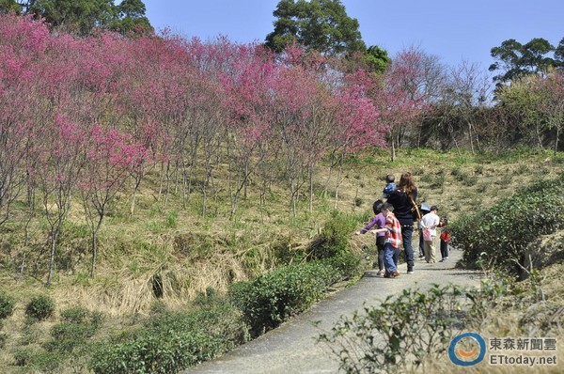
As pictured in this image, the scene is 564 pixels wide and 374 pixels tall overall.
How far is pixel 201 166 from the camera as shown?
25.6 m

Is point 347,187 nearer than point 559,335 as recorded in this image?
No

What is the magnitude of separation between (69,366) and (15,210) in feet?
28.8

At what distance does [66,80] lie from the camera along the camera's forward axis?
1817 cm

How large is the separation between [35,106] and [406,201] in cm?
970

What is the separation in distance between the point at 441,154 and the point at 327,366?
90.7ft

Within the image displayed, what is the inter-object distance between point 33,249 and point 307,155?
354 inches

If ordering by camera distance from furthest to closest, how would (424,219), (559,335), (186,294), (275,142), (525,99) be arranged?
(525,99) > (275,142) > (186,294) > (424,219) > (559,335)

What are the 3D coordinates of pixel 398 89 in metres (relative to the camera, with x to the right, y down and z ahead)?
(5.87, -4.92, 32.41)

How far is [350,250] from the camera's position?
12742 mm

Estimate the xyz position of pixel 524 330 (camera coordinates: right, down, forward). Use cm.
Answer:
(175, 103, 461)

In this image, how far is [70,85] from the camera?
59.1 ft

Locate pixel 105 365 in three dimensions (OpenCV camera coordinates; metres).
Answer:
(-2.09, 2.11, 7.59)

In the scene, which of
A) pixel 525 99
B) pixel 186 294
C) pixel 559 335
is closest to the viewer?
pixel 559 335

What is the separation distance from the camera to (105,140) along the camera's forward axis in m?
15.8

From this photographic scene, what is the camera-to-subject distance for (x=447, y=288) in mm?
4965

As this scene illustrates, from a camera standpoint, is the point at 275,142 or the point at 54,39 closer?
the point at 275,142

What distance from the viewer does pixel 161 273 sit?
48.8ft

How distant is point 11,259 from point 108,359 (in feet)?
31.7

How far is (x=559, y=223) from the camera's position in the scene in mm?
8977

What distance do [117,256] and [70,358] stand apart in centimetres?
568

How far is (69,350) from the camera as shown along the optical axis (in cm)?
1148

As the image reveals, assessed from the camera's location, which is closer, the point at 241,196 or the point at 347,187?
the point at 241,196
